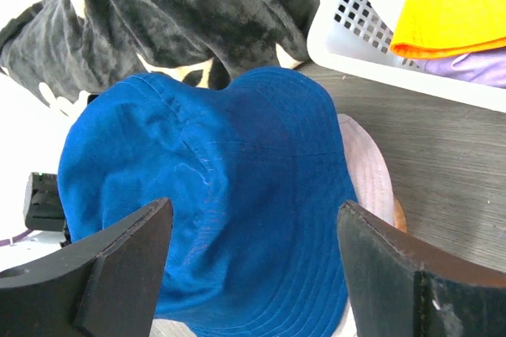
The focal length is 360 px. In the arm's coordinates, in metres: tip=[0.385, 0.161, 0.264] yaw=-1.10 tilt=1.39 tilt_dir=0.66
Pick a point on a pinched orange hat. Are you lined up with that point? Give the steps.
Pinched orange hat: pixel (489, 2)
Where the gripper would land if lowered vertically: (460, 270)
Offset right in the picture ≈ 0.089 m
Offset up in the picture ≈ 0.175 m
Picture right, in the arm's axes = (cos(yaw), sin(yaw)) = (cos(-1.10), sin(-1.10)) = (0.454, -0.891)
Picture up, in the arm's axes = (-sin(yaw), cos(yaw)) = (0.891, 0.454)
Move = offset right × picture right + offset up × picture up = 0.089 × (0.454, -0.891) + 0.175 × (0.891, 0.454) = (0.196, 0.000) m
Goal = tip + move = (0.385, 0.161) + (0.196, 0.000) = (0.581, 0.161) m
Length of the move = √(0.196² + 0.000²) = 0.196 m
Lined up (within 0.02 m)? 0.196 ≥ 0.02, so no
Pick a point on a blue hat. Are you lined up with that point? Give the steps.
Blue hat: pixel (233, 150)
Where the gripper would land if lowered vertically: (460, 270)
Offset right in the picture ≈ -0.034 m
Offset up in the picture ≈ 0.044 m
Picture right, in the arm's axes = (cos(yaw), sin(yaw)) = (cos(-1.10), sin(-1.10)) = (0.454, -0.891)
Picture up, in the arm's axes = (-sin(yaw), cos(yaw)) = (0.891, 0.454)
Move = offset right × picture right + offset up × picture up = -0.034 × (0.454, -0.891) + 0.044 × (0.891, 0.454) = (0.024, 0.050) m
Goal = tip + move = (0.385, 0.161) + (0.024, 0.050) = (0.409, 0.211) m
Length of the move = √(0.024² + 0.050²) = 0.055 m
Lined up (within 0.02 m)? 0.055 ≥ 0.02, so no
